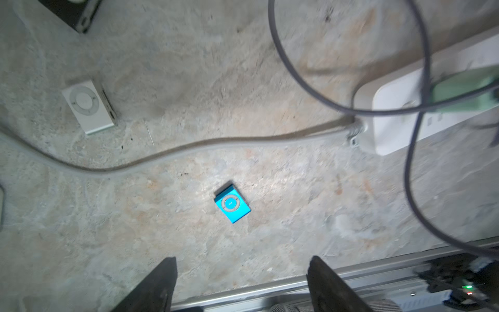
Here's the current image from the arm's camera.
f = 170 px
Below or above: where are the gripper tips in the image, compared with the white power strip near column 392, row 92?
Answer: Below.
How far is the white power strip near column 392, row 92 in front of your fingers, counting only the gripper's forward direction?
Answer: 120 millimetres.
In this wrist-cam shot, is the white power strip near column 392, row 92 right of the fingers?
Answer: Yes.
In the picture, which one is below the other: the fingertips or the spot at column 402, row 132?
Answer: The fingertips.
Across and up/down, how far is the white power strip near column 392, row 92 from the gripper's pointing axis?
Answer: Right 148 millimetres, then up 69 millimetres.
